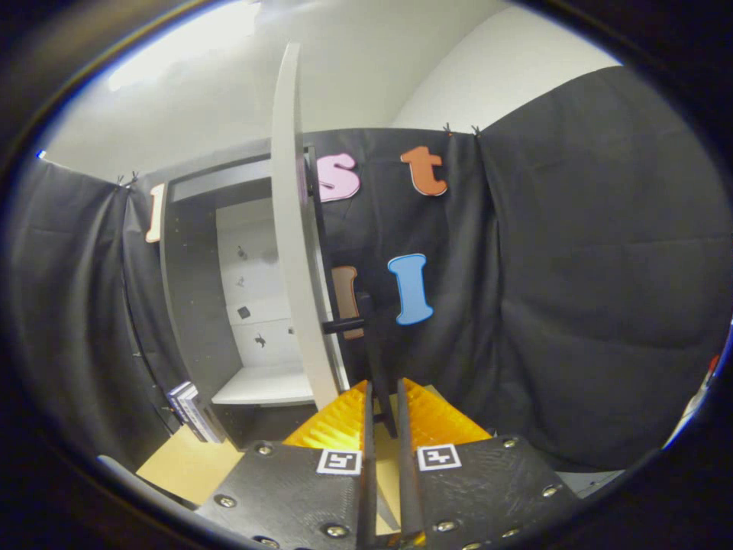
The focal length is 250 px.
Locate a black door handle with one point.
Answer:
[376,359]

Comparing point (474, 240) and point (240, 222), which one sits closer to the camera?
point (240, 222)

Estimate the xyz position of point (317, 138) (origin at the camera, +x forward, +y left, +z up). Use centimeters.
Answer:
(35.5, 8.6, 26.1)

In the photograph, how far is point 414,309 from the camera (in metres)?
0.379

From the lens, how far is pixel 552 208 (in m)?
0.281

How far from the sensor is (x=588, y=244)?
0.233 meters

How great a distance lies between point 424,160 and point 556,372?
0.456 m

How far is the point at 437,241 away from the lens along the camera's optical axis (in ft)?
1.258

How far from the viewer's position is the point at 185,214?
20.0 cm

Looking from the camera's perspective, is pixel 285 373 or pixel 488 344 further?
pixel 488 344

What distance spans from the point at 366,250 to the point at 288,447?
32.5 centimetres

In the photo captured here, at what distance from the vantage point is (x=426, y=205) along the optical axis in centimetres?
38.1

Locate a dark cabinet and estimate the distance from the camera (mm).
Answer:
(190, 283), 199 mm

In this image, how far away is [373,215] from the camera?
369mm

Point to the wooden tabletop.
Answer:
[190,466]

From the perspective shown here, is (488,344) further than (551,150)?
Yes

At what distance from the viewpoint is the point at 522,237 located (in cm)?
34.3

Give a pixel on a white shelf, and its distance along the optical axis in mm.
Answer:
(266, 386), 216 mm

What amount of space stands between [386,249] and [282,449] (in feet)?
1.100

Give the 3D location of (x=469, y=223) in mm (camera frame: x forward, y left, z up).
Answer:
(386, -172, 101)

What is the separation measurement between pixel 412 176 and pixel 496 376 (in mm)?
438
